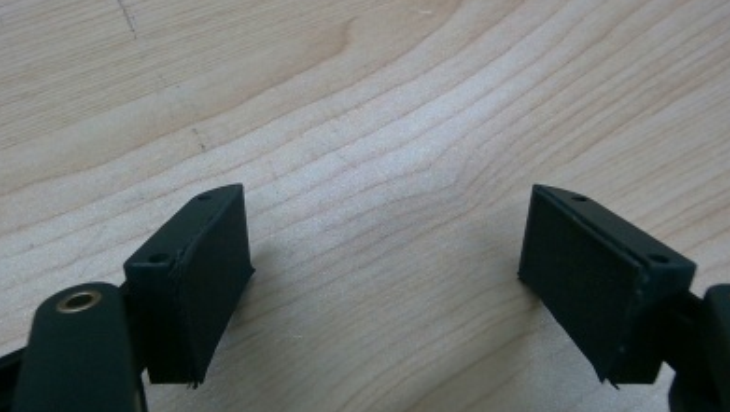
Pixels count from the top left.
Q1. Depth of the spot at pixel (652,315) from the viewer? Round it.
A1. 6 centimeters

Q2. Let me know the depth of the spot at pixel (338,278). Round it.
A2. 10 centimeters

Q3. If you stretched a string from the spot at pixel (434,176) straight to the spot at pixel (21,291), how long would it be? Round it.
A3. 11 centimeters

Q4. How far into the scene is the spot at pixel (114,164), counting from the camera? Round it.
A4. 12 centimeters

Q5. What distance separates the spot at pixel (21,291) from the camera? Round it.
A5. 10 centimeters

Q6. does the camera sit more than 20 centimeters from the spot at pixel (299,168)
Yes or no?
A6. No

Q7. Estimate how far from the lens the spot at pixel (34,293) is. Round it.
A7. 10 centimeters

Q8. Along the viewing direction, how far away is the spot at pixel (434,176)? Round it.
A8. 12 centimeters

